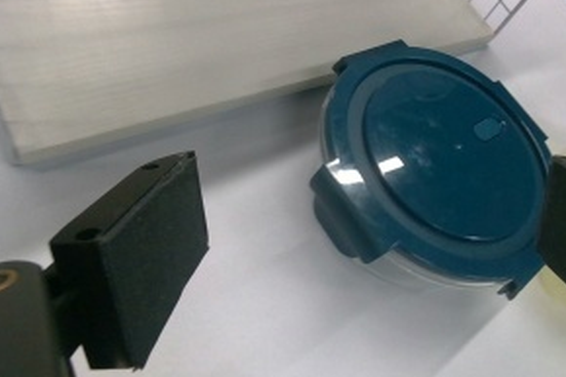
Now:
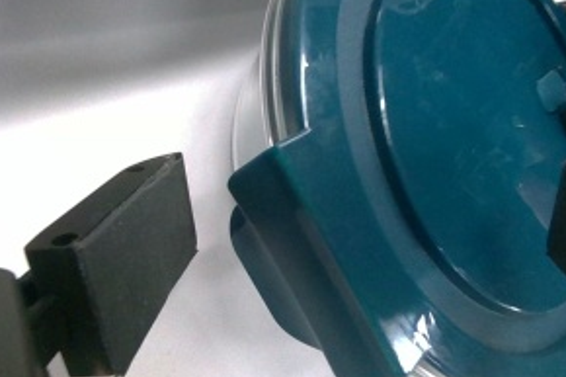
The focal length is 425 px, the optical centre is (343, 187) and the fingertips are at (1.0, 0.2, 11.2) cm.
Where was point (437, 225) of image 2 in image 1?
[410, 200]
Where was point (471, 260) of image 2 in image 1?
[433, 215]
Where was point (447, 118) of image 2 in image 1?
[410, 149]
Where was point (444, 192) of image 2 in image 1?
[406, 182]
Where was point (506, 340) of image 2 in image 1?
[460, 251]
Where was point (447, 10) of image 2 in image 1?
[413, 102]
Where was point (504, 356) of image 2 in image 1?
[458, 258]
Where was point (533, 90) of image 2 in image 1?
[471, 130]
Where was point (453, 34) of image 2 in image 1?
[417, 112]
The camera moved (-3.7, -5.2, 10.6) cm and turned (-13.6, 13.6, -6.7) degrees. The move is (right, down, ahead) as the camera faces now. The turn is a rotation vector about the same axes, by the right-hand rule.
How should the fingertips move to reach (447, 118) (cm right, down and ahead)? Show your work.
In image 1: (410, 149)
Lens distortion: small
Corrected for the turn = (410, 149) rotated by (13.6, -13.6, 6.7) degrees = (319, 46)
Disparity in x = 319 − 447 = -128 px
Pixels from centre = 319 − 343 = -24 px
Depth = (focal length × move right − pixels from centre × move ahead) ÷ disparity = (425 × (-3.7) − (-24) × 10.6) ÷ (-128) = (-1572.5 − (-254.4)) ÷ (-128) = -1318.1 ÷ (-128) = 10.3 cm
Right of the camera = (x − centre x) × depth ÷ focal length = (447 − 343) × 10.3 ÷ 425 = 2.5 cm
Down from the camera = (y − centre y) × depth ÷ focal length = (118 − 187) × 10.3 ÷ 425 = -1.7 cm
Offset = (right, down, depth) − fingertips = (2.5, -1.7, 10.3) − (1.0, 0.2, 11.2) = (1.5, -1.9, -0.9) cm
Is that point where the fingertips would close? no
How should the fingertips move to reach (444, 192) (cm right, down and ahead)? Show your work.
In image 1: (406, 182)
Lens distortion: small
Corrected for the turn = (406, 182) rotated by (13.6, -13.6, 6.7) degrees = (311, 81)
Disparity in x = 311 − 444 = -133 px
Pixels from centre = 311 − 343 = -32 px
Depth = (focal length × move right − pixels from centre × move ahead) ÷ disparity = (425 × (-3.7) − (-32) × 10.6) ÷ (-133) = (-1572.5 − (-339.2)) ÷ (-133) = -1233.3 ÷ (-133) = 9.3 cm
Right of the camera = (x − centre x) × depth ÷ focal length = (444 − 343) × 9.3 ÷ 425 = 2.2 cm
Down from the camera = (y − centre y) × depth ÷ focal length = (192 − 187) × 9.3 ÷ 425 = 0.1 cm
Offset = (right, down, depth) − fingertips = (2.2, 0.1, 9.3) − (1.0, 0.2, 11.2) = (1.2, -0.1, -1.9) cm
Is that point where the fingertips would close? yes
